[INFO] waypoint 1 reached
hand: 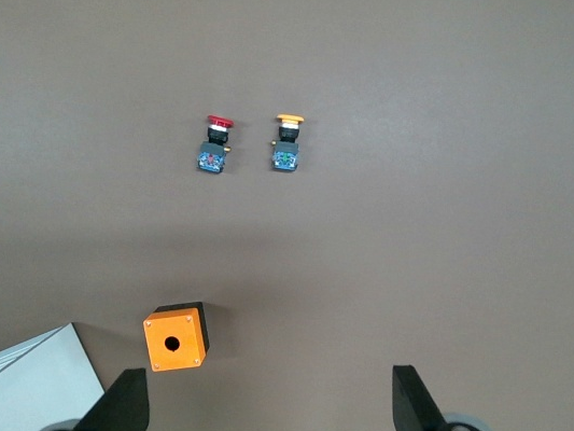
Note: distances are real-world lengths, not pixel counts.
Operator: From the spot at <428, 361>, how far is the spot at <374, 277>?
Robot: Around 0.164 m, point to point.
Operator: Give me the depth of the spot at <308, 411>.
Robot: The depth is 0.668 m.
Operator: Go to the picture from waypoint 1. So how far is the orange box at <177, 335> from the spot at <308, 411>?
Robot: roughly 0.252 m
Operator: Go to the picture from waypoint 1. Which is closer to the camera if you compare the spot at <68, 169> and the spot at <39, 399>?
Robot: The spot at <39, 399> is nearer the lens.
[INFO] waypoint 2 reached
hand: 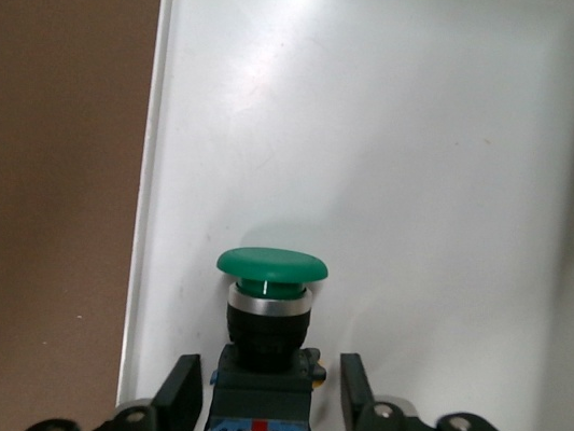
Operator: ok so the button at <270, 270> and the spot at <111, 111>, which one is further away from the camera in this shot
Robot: Looks like the spot at <111, 111>.
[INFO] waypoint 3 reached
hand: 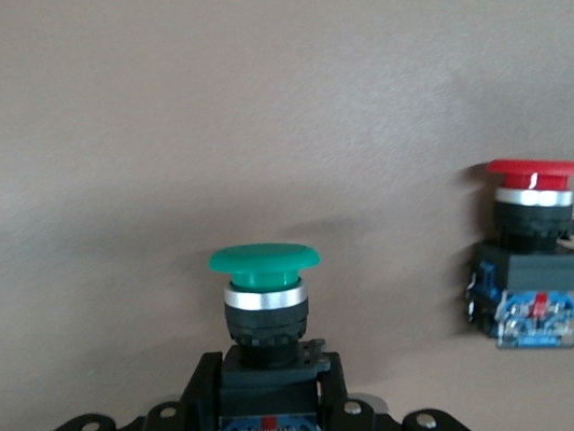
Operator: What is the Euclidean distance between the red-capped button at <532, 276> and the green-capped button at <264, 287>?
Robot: 0.110 m or so.
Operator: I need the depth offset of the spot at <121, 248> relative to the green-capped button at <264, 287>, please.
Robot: 0.054 m, approximately.
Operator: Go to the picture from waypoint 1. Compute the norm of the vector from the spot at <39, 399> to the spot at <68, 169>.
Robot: It's about 0.321 m.
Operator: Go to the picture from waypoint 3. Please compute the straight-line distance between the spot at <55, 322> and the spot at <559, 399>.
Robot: Looks like 0.245 m.
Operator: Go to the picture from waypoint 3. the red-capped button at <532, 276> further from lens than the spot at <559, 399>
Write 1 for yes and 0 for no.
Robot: 0
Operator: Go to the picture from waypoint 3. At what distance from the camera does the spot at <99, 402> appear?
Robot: Somewhere near 0.194 m.
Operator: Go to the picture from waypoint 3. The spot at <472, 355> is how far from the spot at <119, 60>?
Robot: It comes to 0.209 m.
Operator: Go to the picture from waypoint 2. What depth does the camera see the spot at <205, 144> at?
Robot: The depth is 0.162 m.
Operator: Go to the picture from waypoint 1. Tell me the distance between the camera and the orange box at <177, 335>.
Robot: I'd say 0.593 m.
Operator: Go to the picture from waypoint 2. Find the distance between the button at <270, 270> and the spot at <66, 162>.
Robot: Looks like 0.172 m.
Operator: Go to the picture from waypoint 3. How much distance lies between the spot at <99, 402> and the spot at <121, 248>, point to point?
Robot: Estimated: 0.074 m.
